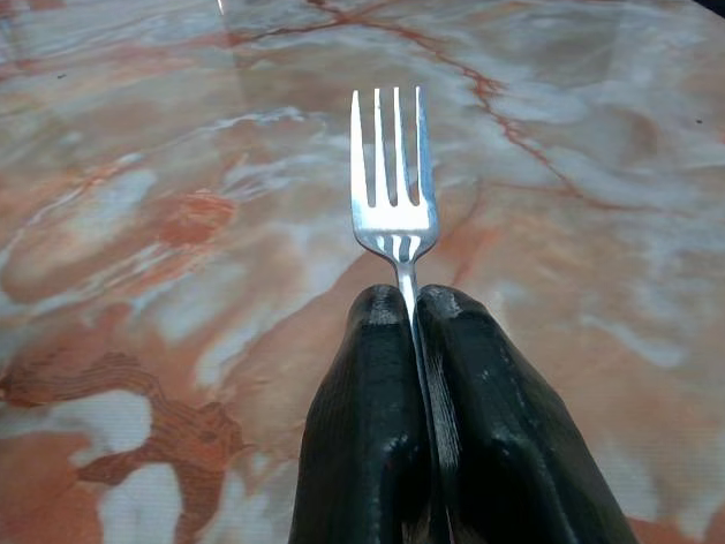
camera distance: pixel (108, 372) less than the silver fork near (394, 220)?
nope
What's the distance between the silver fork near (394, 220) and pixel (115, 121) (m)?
approx. 0.272 meters
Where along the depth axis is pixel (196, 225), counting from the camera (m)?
approx. 0.223 meters
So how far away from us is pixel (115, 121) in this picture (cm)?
approx. 31.9 centimeters
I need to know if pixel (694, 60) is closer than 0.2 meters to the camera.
nope
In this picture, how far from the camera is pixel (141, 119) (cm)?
approx. 31.7 centimeters
